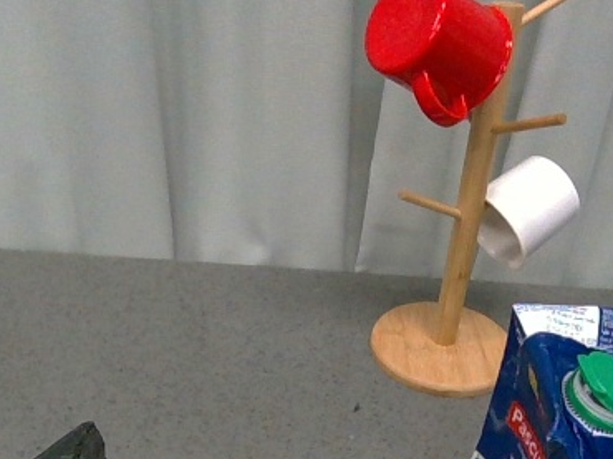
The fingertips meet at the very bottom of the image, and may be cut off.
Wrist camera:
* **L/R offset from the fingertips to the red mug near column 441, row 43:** right 7 cm
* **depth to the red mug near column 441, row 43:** 40 cm
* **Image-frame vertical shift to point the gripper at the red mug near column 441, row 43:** up
